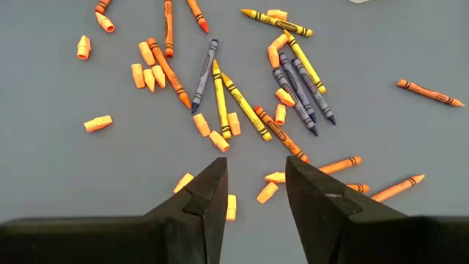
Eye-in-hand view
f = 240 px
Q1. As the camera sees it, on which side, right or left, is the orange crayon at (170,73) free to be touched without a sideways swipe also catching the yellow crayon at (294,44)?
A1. left

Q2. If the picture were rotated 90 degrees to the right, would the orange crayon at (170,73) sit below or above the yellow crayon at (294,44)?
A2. above

